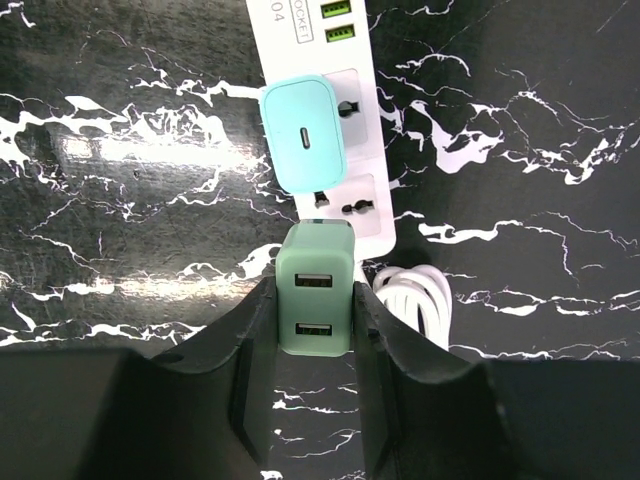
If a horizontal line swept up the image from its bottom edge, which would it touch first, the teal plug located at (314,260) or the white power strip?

the teal plug

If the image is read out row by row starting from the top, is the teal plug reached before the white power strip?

no

